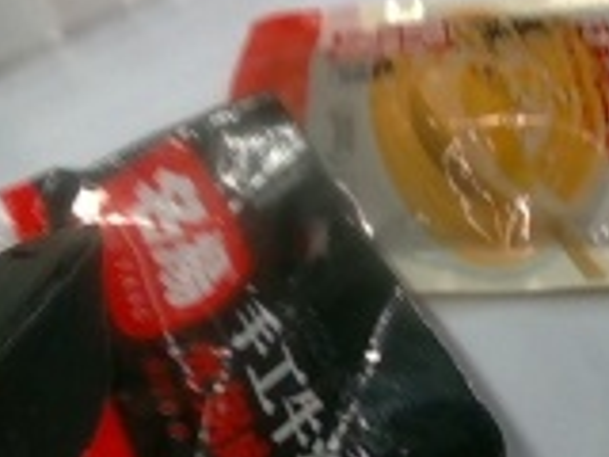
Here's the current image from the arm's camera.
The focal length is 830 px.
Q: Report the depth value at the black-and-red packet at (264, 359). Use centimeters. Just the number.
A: 15.4
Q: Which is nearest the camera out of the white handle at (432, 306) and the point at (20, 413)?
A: not found
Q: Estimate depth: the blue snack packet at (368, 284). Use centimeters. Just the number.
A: not in view
